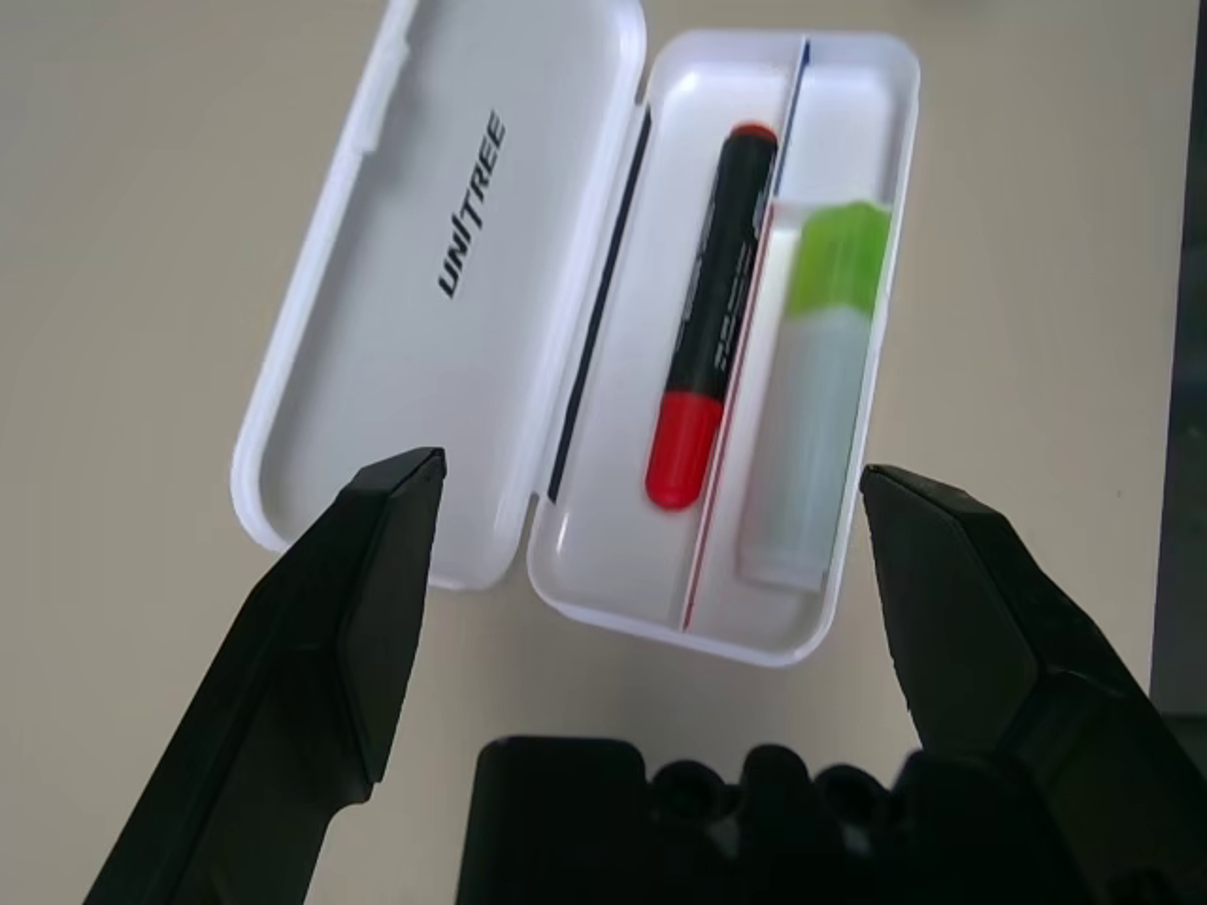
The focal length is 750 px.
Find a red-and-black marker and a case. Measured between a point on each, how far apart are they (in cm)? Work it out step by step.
Red-and-black marker: pixel (710, 329), depth ≈ 21.7 cm
Case: pixel (483, 300), depth ≈ 20.6 cm
Difference across the image ≈ 6.4 cm
Depth difference = 21.7 - 20.6 = 1.1 cm
Straight-line distance = √(difference across the image² + depth difference²) = √(6.4² + 1.1²) = 6.5 cm
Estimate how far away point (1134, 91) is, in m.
0.22
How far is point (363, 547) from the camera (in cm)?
9.1
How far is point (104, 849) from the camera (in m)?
0.23
